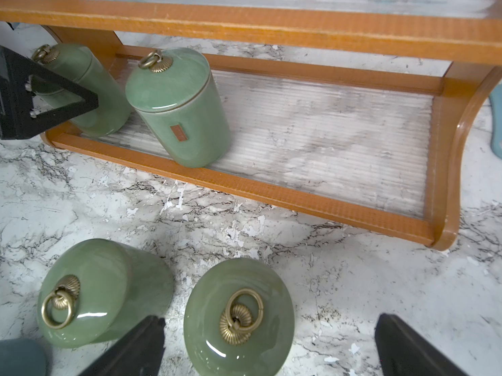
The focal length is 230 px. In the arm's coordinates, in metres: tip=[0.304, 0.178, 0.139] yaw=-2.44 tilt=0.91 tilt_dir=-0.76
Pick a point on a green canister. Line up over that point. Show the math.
Green canister: at (240, 326)
Going straight down, the gripper lands at: (276, 325)
Offset right in the picture ~ -0.020 m
Offset up in the picture ~ -0.001 m
Picture right, in the arm's axes = (cos(yaw), sin(yaw)) = (cos(-2.44), sin(-2.44)) = (-0.764, -0.645)
Picture up, in the arm's axes = (-sin(yaw), cos(yaw)) = (0.645, -0.764)
Move = offset right * picture right + offset up * picture up = -0.020 * (-0.764, -0.645) + (-0.001) * (0.645, -0.764) = (0.015, 0.014) m
New position = tip + move = (0.304, 0.178) + (0.015, 0.014) = (0.319, 0.192) m
Distance to move = sqrt(0.015**2 + 0.014**2) = 0.021 m
Lined up before the move (within 0.02 m)? 0.021 >= 0.02, so no
